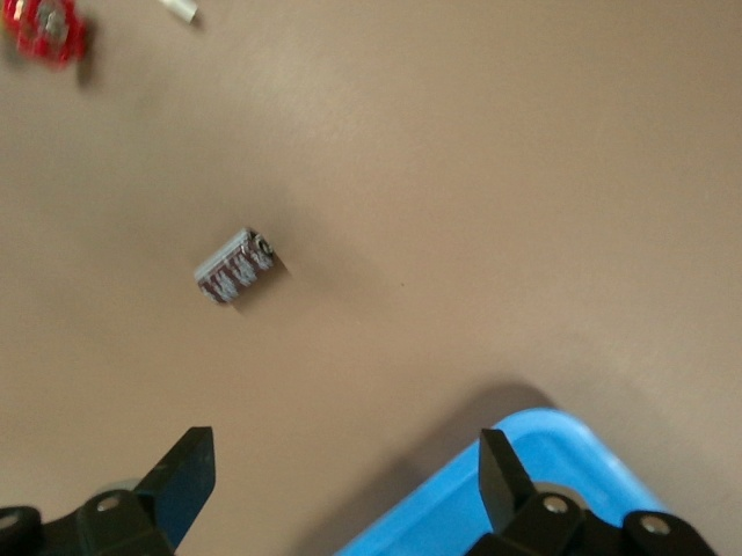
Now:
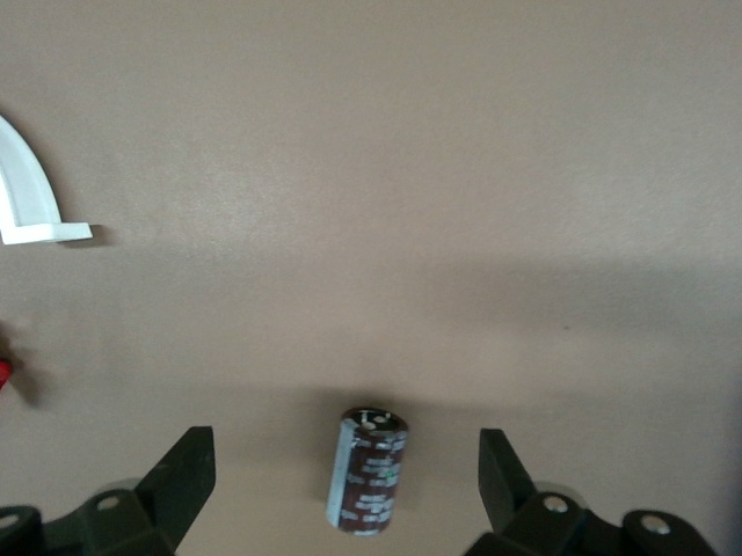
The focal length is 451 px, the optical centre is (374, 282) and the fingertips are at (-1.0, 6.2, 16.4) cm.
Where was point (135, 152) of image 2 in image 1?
out of view
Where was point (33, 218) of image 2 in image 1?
out of view
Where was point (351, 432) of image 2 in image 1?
[244, 239]
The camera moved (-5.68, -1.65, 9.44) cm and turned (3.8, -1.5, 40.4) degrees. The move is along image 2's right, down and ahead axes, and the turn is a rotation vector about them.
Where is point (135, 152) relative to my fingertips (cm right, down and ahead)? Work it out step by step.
Match in image 1: out of view, so can't triangulate
Depth by eye: about 21.2 cm
Right of the camera: about -11.4 cm
Down from the camera: about -6.2 cm
From the fingertips = (right, down, depth) - fingertips = (-11.4, -6.2, 21.2) - (-1.0, 6.2, 16.4) = (-10.4, -12.4, 4.8) cm
Between the fingers? no
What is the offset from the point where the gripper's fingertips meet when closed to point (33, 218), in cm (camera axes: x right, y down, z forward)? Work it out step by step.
Match in image 1: out of view, so can't triangulate
Depth by eye: about 20.4 cm
Right of the camera: about -15.7 cm
Down from the camera: about -3.0 cm
From the fingertips = (right, down, depth) - fingertips = (-15.7, -3.0, 20.4) - (-1.0, 6.2, 16.4) = (-14.7, -9.2, 4.0) cm
Between the fingers? no
